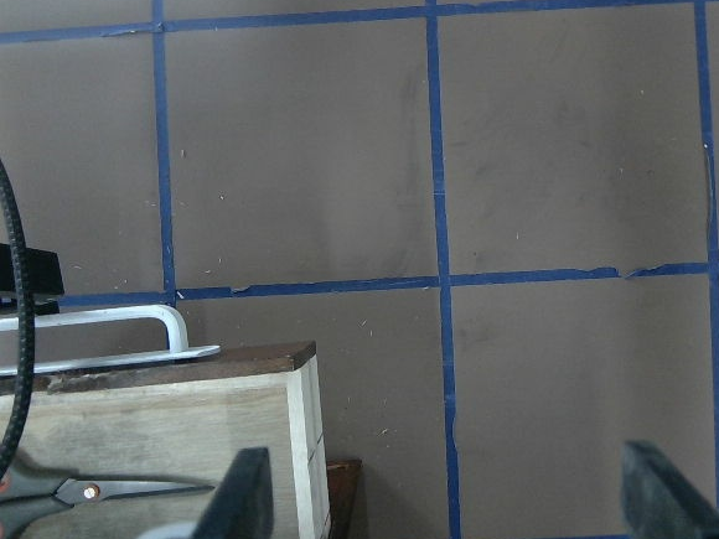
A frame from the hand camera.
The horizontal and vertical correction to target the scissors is 9.6 inches left and 4.6 inches down.
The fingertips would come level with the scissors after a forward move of 7.3 inches.
